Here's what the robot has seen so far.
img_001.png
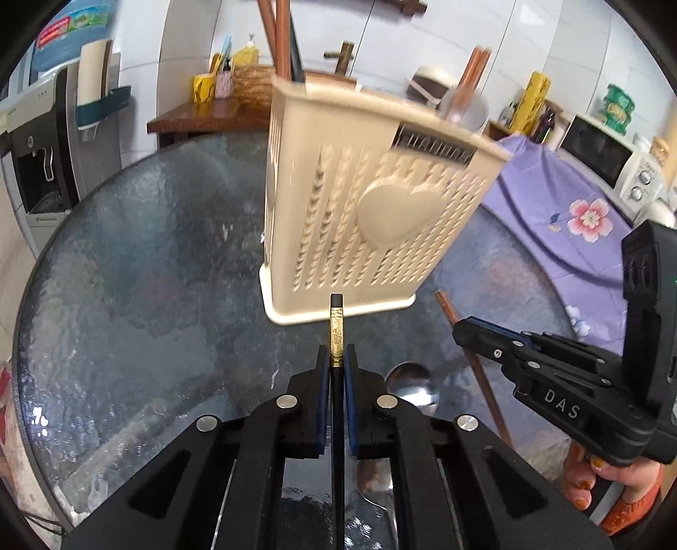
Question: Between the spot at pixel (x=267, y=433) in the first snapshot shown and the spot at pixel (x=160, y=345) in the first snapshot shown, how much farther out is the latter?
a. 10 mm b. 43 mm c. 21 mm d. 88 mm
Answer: d.

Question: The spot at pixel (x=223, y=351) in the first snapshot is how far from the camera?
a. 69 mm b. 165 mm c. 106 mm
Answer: b.

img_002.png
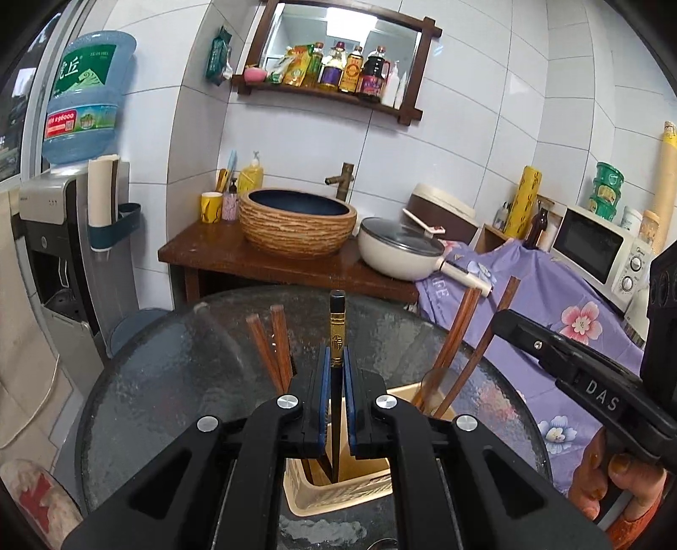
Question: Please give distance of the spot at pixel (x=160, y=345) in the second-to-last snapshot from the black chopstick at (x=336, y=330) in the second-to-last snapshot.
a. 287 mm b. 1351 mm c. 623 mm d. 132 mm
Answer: d.

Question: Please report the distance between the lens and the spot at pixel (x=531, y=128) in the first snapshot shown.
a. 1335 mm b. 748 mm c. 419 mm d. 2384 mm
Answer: b.

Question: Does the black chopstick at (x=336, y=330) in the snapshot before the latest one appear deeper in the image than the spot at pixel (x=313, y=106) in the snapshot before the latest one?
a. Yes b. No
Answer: a.

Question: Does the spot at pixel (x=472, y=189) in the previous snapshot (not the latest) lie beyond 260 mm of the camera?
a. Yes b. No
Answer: b.

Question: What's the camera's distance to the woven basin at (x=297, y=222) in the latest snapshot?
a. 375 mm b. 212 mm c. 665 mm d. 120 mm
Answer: c.

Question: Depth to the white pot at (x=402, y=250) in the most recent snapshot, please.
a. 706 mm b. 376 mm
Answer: a.

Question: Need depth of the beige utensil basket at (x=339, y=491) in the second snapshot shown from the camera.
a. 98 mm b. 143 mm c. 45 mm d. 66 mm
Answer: b.

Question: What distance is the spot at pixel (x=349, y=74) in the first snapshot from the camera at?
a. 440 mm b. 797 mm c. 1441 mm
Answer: b.

